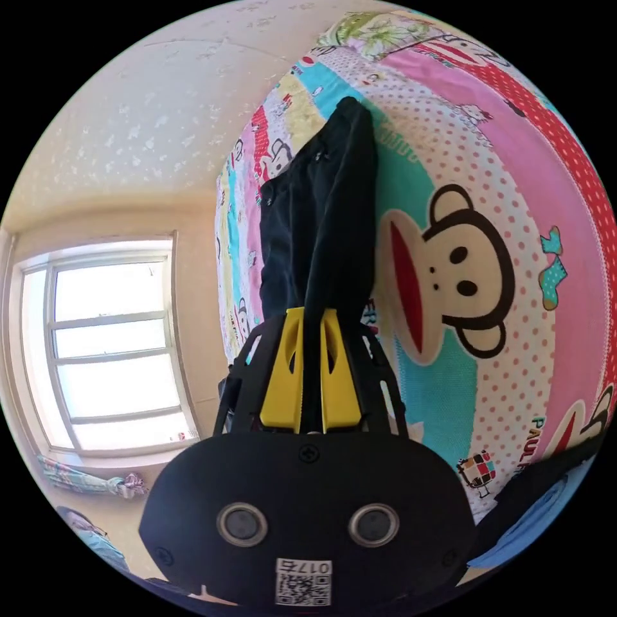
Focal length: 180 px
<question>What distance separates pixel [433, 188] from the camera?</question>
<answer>~14.0 centimeters</answer>
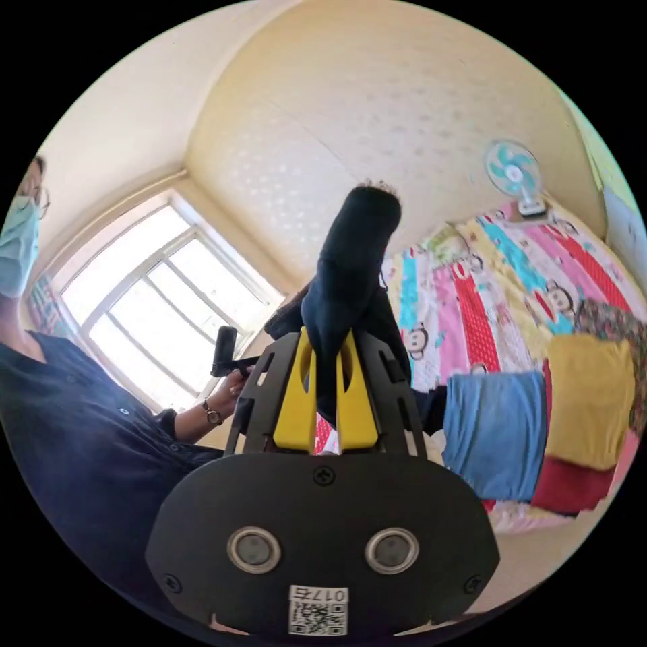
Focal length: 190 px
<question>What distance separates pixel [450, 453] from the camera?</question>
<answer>~32.3 centimeters</answer>
